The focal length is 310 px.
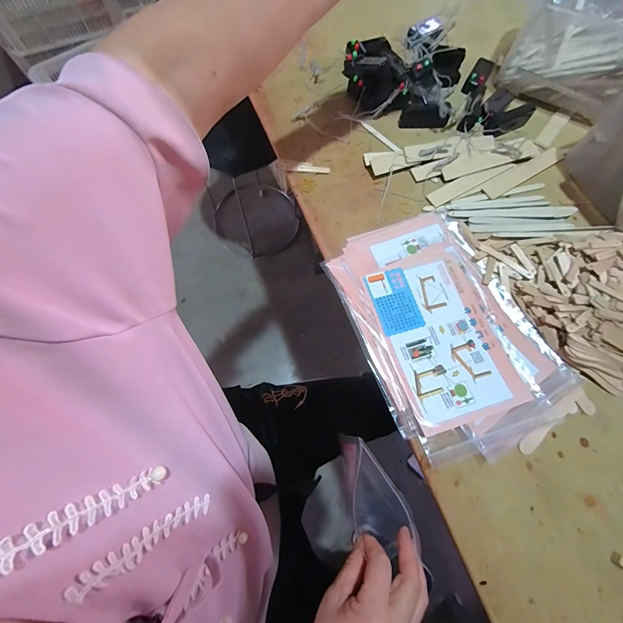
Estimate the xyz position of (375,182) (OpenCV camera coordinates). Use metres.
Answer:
(0.099, -0.199, 0.474)

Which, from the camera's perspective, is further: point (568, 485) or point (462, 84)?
point (462, 84)

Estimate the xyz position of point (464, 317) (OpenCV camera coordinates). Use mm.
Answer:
(203, 8, 408)

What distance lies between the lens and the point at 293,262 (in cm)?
123.3

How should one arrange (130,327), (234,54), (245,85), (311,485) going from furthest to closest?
(311,485), (245,85), (234,54), (130,327)

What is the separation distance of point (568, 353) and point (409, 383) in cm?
19.8

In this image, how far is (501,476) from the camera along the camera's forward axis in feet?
1.141

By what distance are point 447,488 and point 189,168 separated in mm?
409

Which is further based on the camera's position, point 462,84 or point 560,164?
point 462,84

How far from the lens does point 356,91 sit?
0.514 metres

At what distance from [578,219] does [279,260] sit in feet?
3.094

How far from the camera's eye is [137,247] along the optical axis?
0.722 ft

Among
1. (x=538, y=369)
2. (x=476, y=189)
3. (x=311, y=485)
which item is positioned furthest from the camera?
(x=311, y=485)

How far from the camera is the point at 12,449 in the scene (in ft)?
0.492

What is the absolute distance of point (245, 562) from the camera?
306 millimetres

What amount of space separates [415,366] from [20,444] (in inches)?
14.01

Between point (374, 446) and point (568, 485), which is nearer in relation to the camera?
point (568, 485)

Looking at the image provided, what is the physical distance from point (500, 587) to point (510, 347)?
255 millimetres

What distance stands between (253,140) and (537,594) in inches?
37.59

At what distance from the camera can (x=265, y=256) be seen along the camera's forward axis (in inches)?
48.84

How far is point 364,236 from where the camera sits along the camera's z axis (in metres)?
0.442

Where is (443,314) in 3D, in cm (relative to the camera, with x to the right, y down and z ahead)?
(17.6, 0.3, 40.8)

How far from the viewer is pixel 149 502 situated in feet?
0.733
